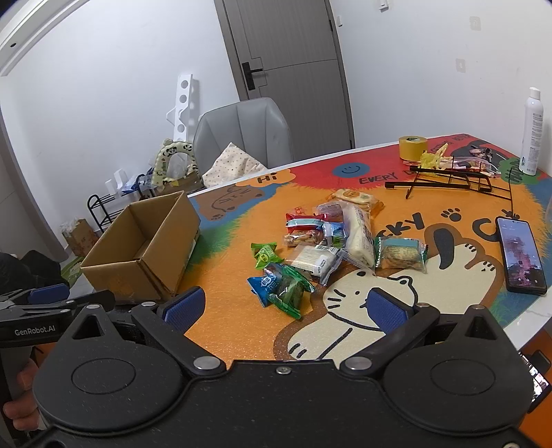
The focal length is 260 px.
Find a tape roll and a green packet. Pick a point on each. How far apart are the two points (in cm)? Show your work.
Tape roll: pixel (413, 146), depth ≈ 56.8 cm
Green packet: pixel (288, 296), depth ≈ 30.5 cm
Offset in the image plane ≈ 42.8 cm
Depth offset = 56.8 − 30.5 = 26.3 cm
Distance = √(offset in the image plane² + depth offset²) = √(42.8² + 26.3²) = 50.2 cm
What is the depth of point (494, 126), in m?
0.604
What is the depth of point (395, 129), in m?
1.350
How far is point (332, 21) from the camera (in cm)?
152.8
